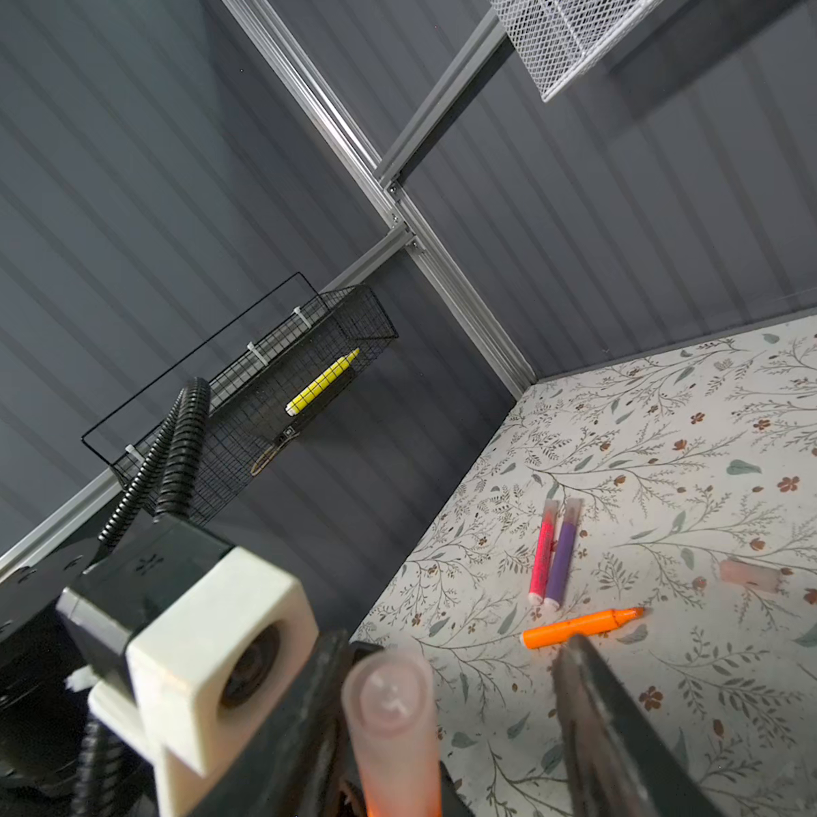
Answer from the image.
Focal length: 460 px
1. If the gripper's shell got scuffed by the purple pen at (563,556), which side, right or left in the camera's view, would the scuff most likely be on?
Right.
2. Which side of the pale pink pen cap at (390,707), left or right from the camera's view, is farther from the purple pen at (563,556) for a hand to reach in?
Left.
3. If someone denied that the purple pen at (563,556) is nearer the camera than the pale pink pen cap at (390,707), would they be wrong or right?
Right.
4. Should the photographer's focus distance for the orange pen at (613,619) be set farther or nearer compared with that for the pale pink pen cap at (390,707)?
Farther.
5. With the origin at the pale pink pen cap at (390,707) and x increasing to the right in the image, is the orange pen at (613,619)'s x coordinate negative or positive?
Positive.
